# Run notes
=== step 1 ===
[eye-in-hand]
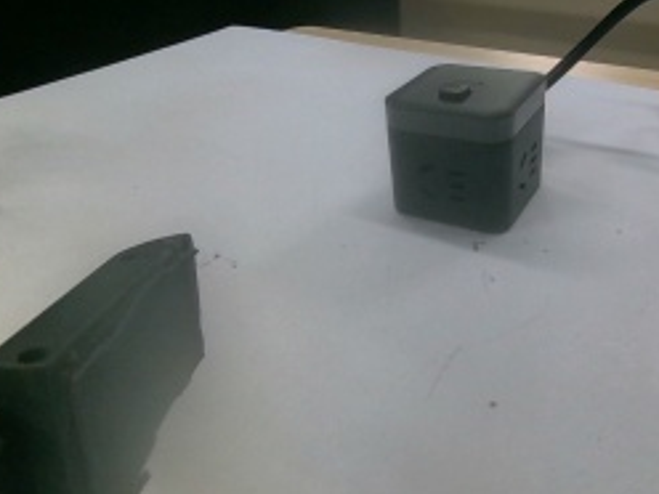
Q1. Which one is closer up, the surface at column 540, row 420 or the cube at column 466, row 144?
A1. the surface at column 540, row 420

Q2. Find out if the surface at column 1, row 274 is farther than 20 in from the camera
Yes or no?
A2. no

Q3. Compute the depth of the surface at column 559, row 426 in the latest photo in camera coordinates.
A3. 6.6 in

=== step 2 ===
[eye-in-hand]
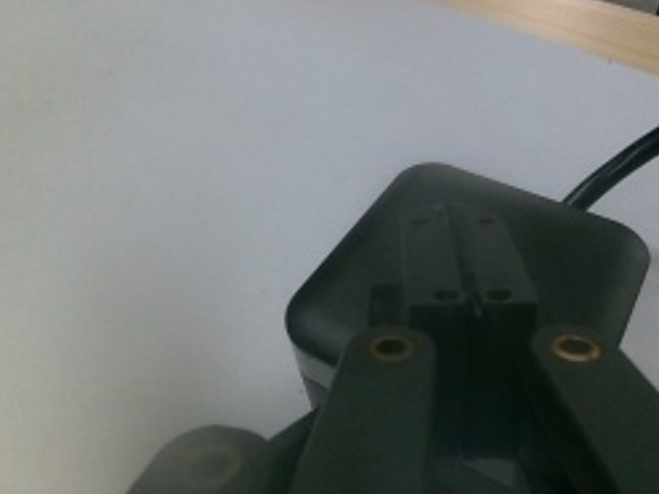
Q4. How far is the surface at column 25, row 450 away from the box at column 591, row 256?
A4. 6.1 in

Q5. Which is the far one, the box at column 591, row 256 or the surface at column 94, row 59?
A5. the surface at column 94, row 59

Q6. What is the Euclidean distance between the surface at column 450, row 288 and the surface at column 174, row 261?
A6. 5.8 in

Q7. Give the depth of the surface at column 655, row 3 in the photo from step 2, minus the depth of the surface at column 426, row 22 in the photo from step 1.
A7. -20.1 in

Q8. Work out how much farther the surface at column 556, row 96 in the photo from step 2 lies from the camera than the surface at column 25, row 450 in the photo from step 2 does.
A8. 2.9 in

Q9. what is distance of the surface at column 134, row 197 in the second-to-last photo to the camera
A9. 13.2 in

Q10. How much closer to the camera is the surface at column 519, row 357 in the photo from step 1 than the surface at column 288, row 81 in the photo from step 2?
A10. 3.3 in

